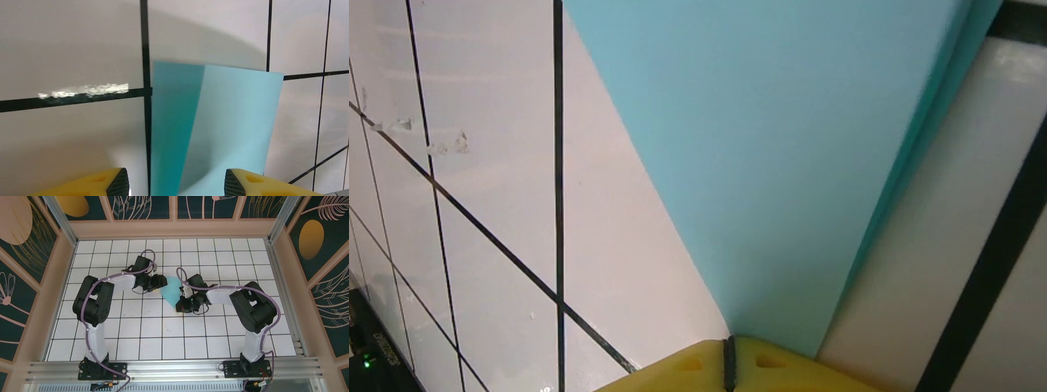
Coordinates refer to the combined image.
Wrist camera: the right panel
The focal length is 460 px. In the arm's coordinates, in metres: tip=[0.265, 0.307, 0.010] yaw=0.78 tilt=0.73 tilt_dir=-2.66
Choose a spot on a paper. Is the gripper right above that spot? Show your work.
Paper: pixel (782, 85)
Going straight down, the gripper lands at: (739, 359)
Gap right in the picture ≈ 0.014 m
Gap up in the picture ≈ 0.055 m
Picture right, in the arm's axes = (cos(yaw), sin(yaw)) = (cos(0.78), sin(0.78)) = (0.711, 0.703)
Picture up, in the arm's axes = (-sin(yaw), cos(yaw)) = (-0.703, 0.711)
Move = gap right · picture right + gap up · picture up = 0.014 · (0.711, 0.703) + 0.055 · (-0.703, 0.711) = (-0.029, 0.049) m
Target = tip + move = (0.265, 0.307) + (-0.029, 0.049) = (0.236, 0.356) m
Distance to move = √((-0.029)² + 0.049²) = 0.057 m
Lined up (within 0.02 m)? 0.057 ≥ 0.02, so no
